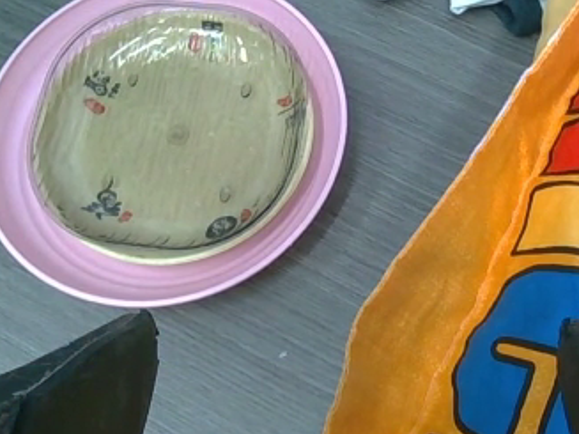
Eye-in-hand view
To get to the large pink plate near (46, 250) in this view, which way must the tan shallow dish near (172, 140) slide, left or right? left
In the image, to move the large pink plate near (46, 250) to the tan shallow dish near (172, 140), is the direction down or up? up
